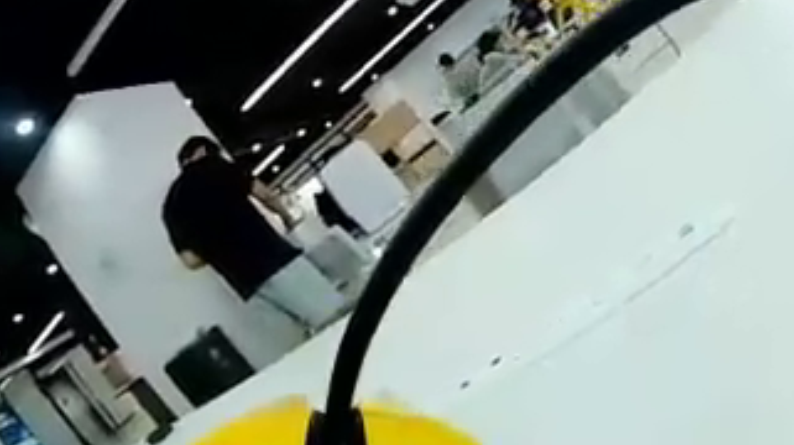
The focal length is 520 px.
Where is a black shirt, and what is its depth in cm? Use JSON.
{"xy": [216, 226], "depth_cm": 240.2}
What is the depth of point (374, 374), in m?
0.63
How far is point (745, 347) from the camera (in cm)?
19.5
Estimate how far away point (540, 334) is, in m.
0.41
